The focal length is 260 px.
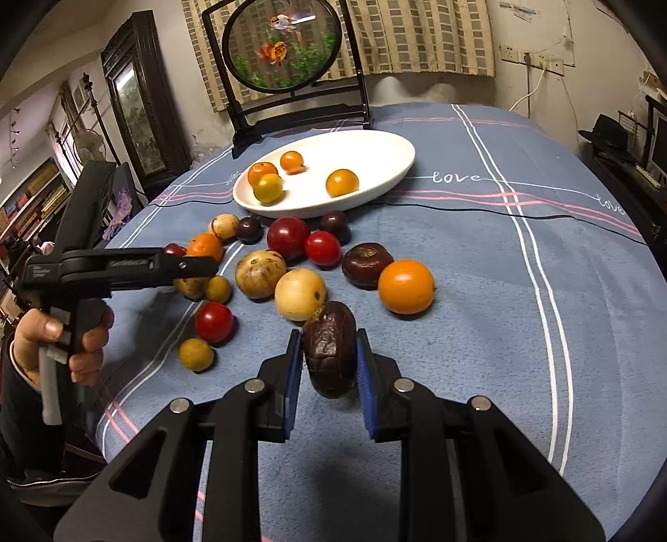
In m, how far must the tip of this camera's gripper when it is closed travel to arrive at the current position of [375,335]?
0.05

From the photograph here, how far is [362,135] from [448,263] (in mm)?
296

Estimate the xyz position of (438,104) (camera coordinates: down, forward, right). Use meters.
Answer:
(-0.457, 0.544, 0.295)

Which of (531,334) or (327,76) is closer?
(531,334)

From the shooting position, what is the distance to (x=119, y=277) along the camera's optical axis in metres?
0.12

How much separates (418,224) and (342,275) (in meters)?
0.09

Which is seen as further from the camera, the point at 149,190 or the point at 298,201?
the point at 149,190

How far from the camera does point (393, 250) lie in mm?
220

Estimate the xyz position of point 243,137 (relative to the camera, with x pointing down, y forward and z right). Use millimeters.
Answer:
(-365, 600, -235)

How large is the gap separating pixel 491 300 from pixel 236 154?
639 mm

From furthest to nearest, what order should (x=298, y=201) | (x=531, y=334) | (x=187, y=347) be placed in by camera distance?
(x=298, y=201) → (x=187, y=347) → (x=531, y=334)

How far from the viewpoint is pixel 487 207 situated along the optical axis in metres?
0.23

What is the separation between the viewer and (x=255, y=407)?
6.9cm

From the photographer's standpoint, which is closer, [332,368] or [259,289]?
[332,368]

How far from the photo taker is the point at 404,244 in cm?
22.2

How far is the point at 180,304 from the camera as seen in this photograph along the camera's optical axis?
0.23m

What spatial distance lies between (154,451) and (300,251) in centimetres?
19.7

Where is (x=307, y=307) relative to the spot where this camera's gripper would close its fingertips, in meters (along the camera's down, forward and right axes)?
(-0.012, 0.045, -0.017)

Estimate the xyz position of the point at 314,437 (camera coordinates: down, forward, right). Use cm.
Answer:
(9.5, 12.5, -0.9)

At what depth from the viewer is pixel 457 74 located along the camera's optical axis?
762mm

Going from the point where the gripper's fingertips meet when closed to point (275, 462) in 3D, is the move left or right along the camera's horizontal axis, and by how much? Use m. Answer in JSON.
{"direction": "left", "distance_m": 0.033}

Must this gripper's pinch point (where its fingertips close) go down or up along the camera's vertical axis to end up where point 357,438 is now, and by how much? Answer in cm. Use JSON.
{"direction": "down", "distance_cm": 5.6}

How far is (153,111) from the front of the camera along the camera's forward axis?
1072mm

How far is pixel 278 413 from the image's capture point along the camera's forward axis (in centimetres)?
6.8

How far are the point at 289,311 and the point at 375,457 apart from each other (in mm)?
112

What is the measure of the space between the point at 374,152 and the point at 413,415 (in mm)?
378

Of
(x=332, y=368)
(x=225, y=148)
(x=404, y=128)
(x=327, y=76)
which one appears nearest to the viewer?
(x=332, y=368)
